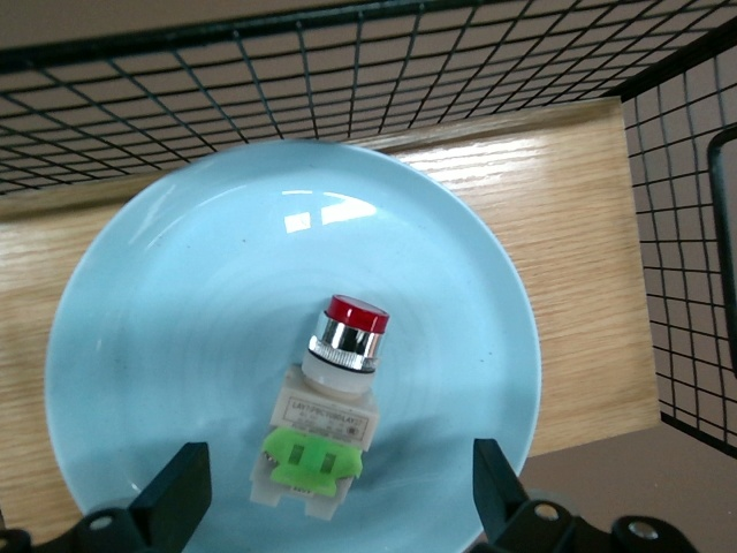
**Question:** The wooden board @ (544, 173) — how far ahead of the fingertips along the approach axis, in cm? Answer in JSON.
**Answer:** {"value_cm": 4}

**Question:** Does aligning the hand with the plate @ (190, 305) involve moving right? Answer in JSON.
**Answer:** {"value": false}

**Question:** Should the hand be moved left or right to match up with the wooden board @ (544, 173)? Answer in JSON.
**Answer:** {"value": "right"}

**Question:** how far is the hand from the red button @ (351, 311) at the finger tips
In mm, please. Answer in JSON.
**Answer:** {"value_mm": 52}

